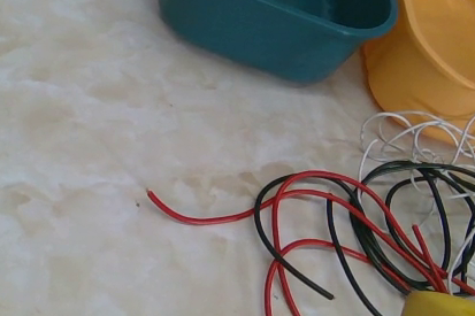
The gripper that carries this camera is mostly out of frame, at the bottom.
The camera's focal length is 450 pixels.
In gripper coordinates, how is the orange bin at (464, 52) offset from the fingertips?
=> 26.7 cm to the right / 3.1 cm down / 34.3 cm forward
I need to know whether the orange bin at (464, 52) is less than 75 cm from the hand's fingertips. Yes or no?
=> yes
